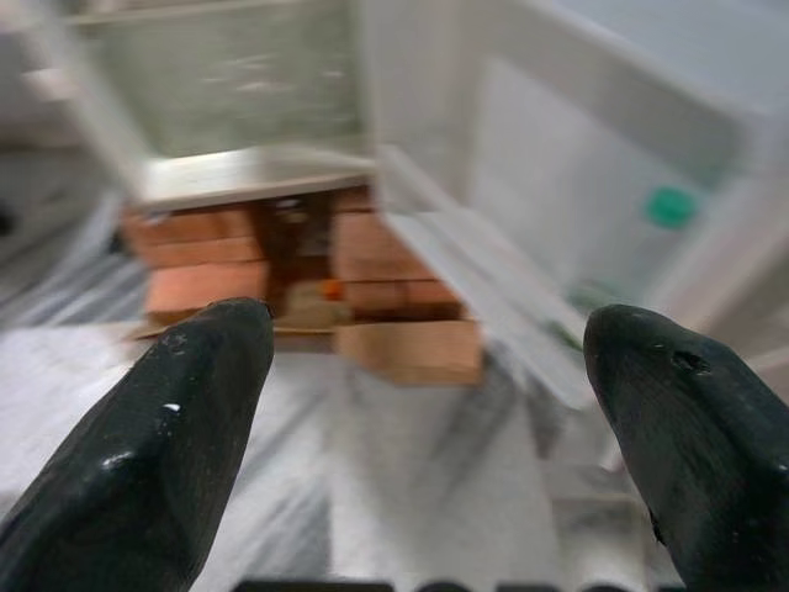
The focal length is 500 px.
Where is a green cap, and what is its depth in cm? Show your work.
Location: (672, 209)
Opposite edges: (649, 197), (692, 219)
Apparent size = sqrt((692 - 649)**2 + (219 - 197)**2) = 48 px
Physical size ~ 3.4 cm
Distance from the camera = focal length * physical size / apparent size = 500 * 3.4 / 48 = 35.4 cm
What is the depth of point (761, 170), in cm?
23.1
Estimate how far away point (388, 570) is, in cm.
70.6
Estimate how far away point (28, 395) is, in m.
0.872
